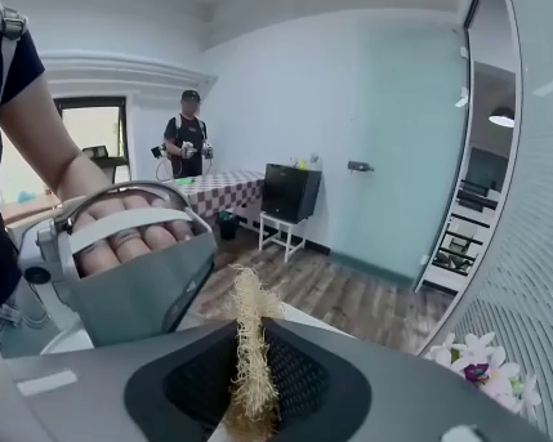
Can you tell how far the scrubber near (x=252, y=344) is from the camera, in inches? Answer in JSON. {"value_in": 3.6}
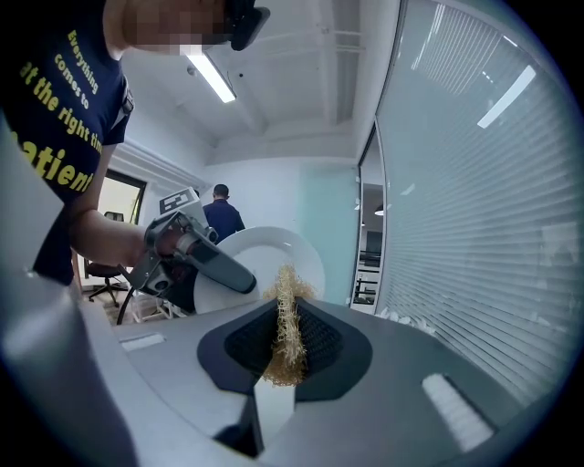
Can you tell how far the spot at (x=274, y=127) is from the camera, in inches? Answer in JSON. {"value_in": 96.5}
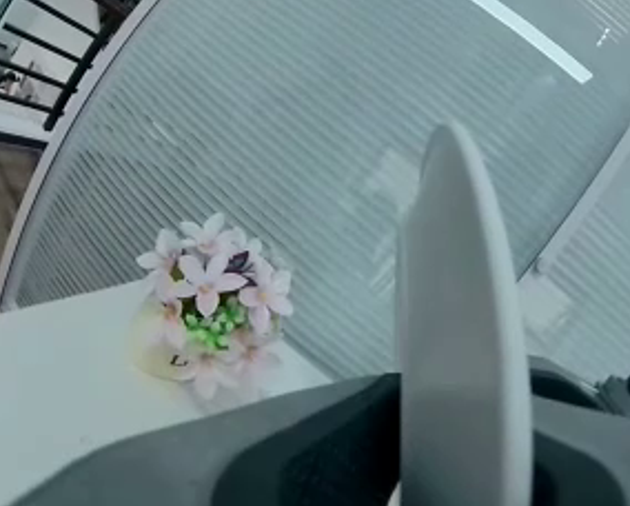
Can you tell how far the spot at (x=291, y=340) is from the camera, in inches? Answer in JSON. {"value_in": 27.6}
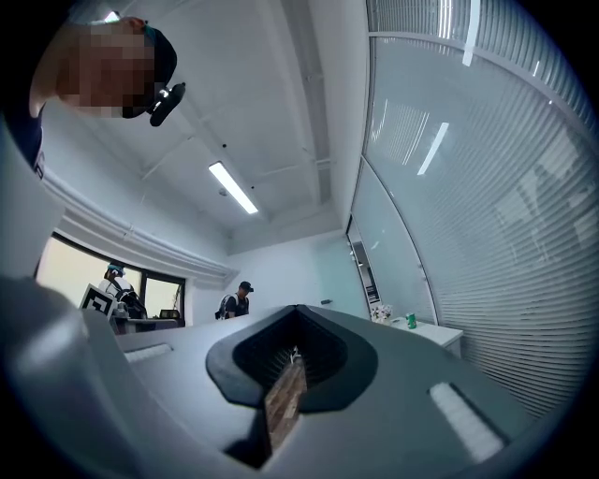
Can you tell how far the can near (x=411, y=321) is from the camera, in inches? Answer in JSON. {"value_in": 30.0}
